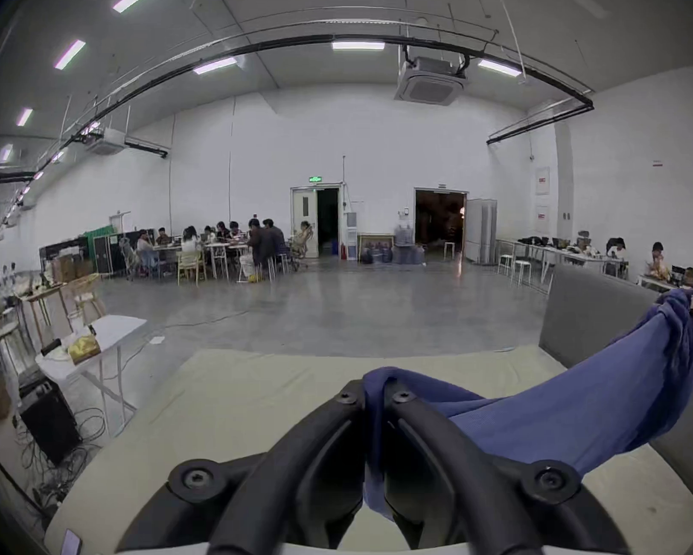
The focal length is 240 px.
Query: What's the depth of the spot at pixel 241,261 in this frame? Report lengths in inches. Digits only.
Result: 173
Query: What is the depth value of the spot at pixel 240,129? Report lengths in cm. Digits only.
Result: 606
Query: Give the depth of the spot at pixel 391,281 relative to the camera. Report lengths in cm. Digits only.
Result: 461
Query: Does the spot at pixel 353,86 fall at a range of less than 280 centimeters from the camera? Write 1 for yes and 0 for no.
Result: 0
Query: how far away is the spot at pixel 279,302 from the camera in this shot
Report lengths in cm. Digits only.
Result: 352
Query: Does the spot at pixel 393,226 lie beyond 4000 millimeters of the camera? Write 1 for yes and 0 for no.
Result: 1
